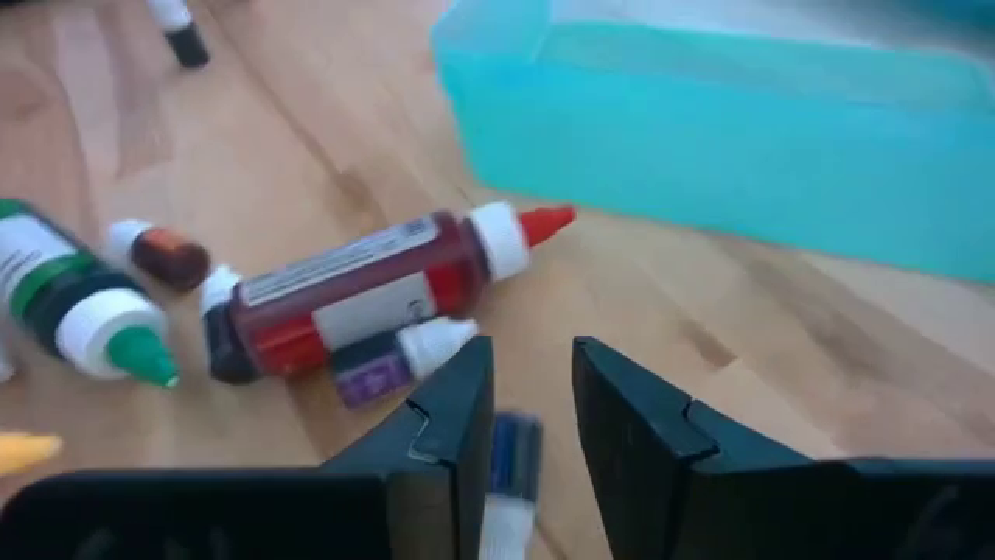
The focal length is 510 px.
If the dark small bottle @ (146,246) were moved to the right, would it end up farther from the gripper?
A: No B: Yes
A
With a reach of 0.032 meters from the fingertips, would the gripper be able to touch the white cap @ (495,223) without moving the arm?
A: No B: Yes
A
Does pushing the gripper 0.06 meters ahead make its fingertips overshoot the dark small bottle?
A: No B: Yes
A
